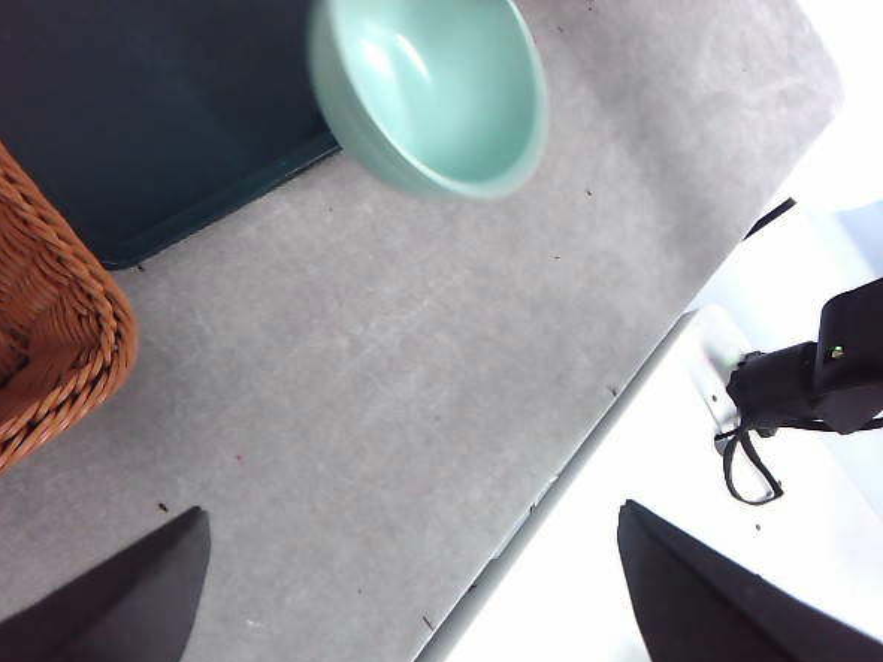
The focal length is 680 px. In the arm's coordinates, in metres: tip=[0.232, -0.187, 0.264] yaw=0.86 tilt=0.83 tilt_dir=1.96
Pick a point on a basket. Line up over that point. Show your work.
Basket: pixel (32, 325)
Going straight down, the gripper lands at: (199, 583)
Error right in the picture ≈ -0.088 m
Error up in the picture ≈ 0.107 m
Picture right, in the arm's axes = (cos(yaw), sin(yaw)) = (cos(0.86), sin(0.86)) = (0.652, 0.758)
Picture up, in the arm's axes = (-sin(yaw), cos(yaw)) = (-0.758, 0.652)
Move = error right · picture right + error up · picture up = -0.088 · (0.652, 0.758) + 0.107 · (-0.758, 0.652) = (-0.138, 0.003) m
Goal = tip + move = (0.232, -0.187) + (-0.138, 0.003) = (0.094, -0.184) m
Length of the move = √((-0.138)² + 0.003²) = 0.138 m
Already lined up (within 0.02 m)? 0.138 ≥ 0.02, so no
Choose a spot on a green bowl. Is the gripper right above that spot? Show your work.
Green bowl: pixel (429, 85)
Going straight down, the gripper lands at: (199, 583)
Error right in the picture ≈ 0.111 m
Error up in the picture ≈ 0.315 m
Picture right, in the arm's axes = (cos(yaw), sin(yaw)) = (cos(0.86), sin(0.86)) = (0.652, 0.758)
Picture up, in the arm's axes = (-sin(yaw), cos(yaw)) = (-0.758, 0.652)
Move = error right · picture right + error up · picture up = 0.111 · (0.652, 0.758) + 0.315 · (-0.758, 0.652) = (-0.166, 0.290) m
Goal = tip + move = (0.232, -0.187) + (-0.166, 0.290) = (0.066, 0.103) m
Length of the move = √((-0.166)² + 0.290²) = 0.334 m
Lined up (within 0.02 m)? 0.334 ≥ 0.02, so no
